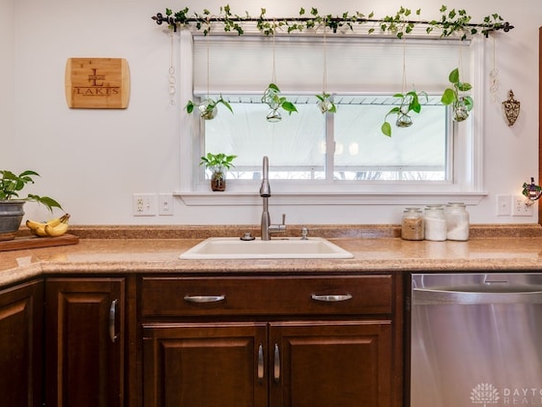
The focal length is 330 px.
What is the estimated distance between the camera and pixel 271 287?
3.74 ft

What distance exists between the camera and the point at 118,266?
1.13 meters

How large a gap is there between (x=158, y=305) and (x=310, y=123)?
4.16 ft

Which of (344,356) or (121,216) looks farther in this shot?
(121,216)

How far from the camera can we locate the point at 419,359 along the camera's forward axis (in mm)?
1156

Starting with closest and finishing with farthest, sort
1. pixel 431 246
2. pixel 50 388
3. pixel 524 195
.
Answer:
pixel 50 388
pixel 431 246
pixel 524 195

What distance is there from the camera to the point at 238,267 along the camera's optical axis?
1123 mm

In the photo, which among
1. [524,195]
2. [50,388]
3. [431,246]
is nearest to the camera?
[50,388]

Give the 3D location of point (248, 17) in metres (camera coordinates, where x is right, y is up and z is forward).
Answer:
(-0.12, 0.98, 1.73)

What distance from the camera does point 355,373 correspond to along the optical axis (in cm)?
114

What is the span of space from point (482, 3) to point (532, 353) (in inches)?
69.9

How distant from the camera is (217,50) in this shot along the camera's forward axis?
1779mm

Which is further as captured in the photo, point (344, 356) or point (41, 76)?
point (41, 76)

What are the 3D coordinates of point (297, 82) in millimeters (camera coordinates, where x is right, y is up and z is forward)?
(142, 657, 1786)

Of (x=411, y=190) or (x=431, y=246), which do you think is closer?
(x=431, y=246)

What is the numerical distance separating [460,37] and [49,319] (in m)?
2.33

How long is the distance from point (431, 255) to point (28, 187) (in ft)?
6.47

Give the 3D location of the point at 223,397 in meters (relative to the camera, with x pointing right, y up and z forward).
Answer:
(-0.16, -0.66, 1.12)

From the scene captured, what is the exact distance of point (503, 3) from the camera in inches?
72.0

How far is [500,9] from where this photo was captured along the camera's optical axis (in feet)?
6.00

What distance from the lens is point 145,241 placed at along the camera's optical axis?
66.3 inches

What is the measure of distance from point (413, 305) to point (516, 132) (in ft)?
4.35

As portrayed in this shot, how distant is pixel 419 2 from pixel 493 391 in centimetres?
188
